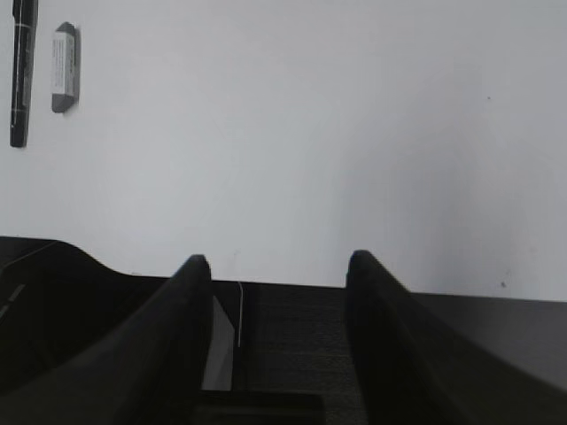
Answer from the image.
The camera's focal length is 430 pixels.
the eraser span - 2.5 inches
